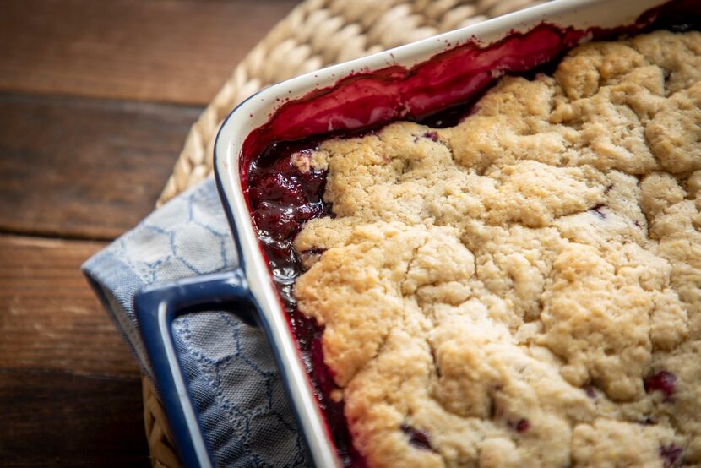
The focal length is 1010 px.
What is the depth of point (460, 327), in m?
0.452
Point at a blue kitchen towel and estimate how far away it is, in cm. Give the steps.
Pixel: (204, 337)
Edge pixels: (146, 218), (275, 466)
Size in pixels = √((275 - 146)² + (466 - 218)²) = 280 px
True size ≈ 14.9 cm
Depth = focal length · true size / size in pixels = 1010 · 14.9 / 280 = 53.7 cm
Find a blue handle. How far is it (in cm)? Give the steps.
Pixel: (165, 351)
Edge pixels: (182, 462), (195, 278)
Size in pixels = √((195 - 182)² + (462 - 278)²) = 184 px
True size ≈ 8.1 cm
Depth = focal length · true size / size in pixels = 1010 · 8.1 / 184 = 44.5 cm
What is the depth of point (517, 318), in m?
0.460
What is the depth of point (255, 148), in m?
0.496
